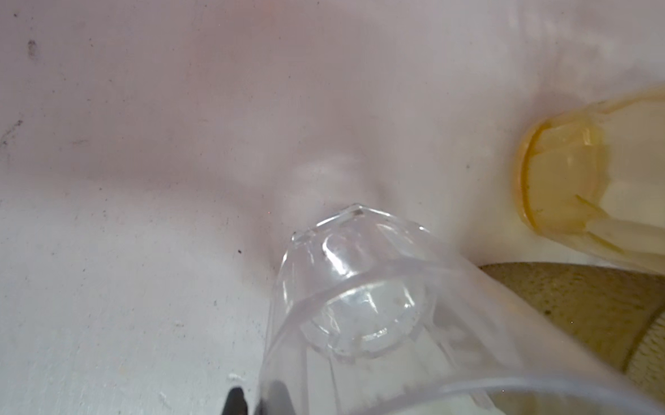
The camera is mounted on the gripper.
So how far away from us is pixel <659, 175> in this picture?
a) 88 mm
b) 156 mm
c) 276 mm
b
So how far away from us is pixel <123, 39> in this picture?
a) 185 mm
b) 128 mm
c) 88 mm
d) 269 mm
b
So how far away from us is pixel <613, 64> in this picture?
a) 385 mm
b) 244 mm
b
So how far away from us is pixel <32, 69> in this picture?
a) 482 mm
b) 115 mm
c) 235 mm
b
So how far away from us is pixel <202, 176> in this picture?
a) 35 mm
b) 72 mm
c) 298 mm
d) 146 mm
d
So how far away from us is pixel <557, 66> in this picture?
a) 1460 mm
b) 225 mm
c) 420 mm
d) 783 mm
b
